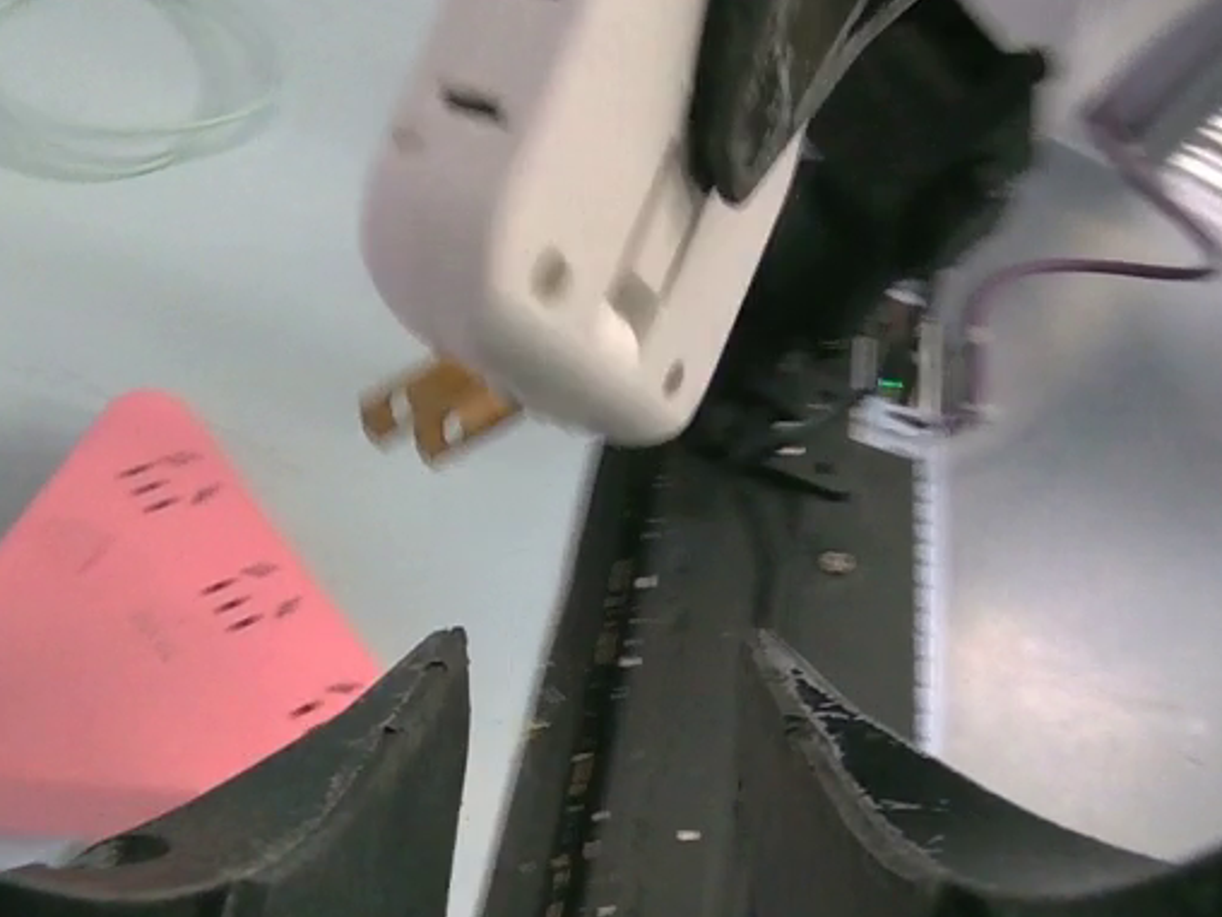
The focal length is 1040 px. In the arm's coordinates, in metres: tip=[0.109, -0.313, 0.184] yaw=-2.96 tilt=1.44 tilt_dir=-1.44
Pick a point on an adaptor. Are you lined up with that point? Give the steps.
Adaptor: at (140, 653)
Where the gripper would land if it went straight down: (382, 905)
Offset right in the image: about -0.074 m
Offset up in the image: about 0.045 m
Image right, in the arm's axes = (cos(yaw), sin(yaw)) = (cos(-2.96), sin(-2.96)) = (-0.984, -0.181)
Image up, in the arm's axes = (-sin(yaw), cos(yaw)) = (0.181, -0.984)
Move = offset right * image right + offset up * image up = -0.074 * (-0.984, -0.181) + 0.045 * (0.181, -0.984) = (0.081, -0.031) m
New position = tip + move = (0.109, -0.313) + (0.081, -0.031) = (0.190, -0.344) m
Length of the move = sqrt(0.081^2 + (-0.031)^2) = 0.087 m
Lined up (within 0.02 m)? 0.087 >= 0.02, so no
